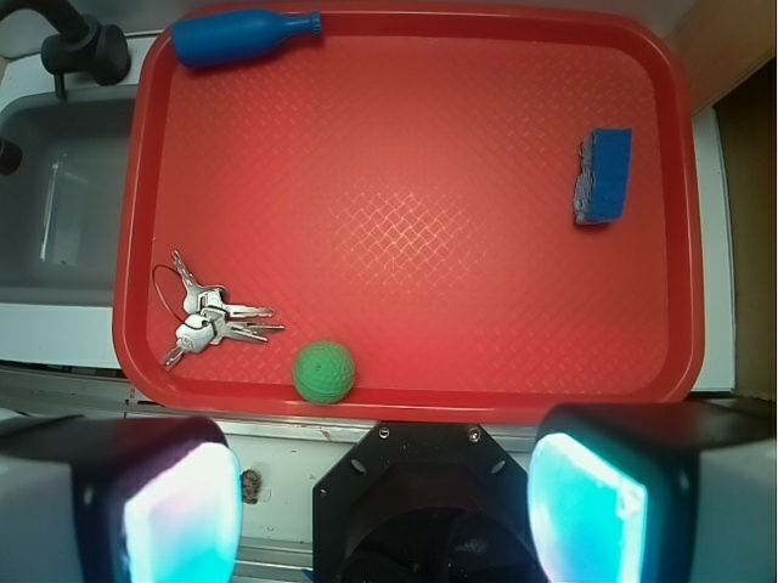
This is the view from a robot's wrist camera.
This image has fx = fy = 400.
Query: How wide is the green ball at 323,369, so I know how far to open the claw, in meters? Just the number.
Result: 0.04
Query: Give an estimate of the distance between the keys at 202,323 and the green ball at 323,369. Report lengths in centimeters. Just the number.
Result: 10
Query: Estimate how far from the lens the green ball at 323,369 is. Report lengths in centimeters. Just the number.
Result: 26
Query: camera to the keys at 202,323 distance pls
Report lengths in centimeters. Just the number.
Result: 28
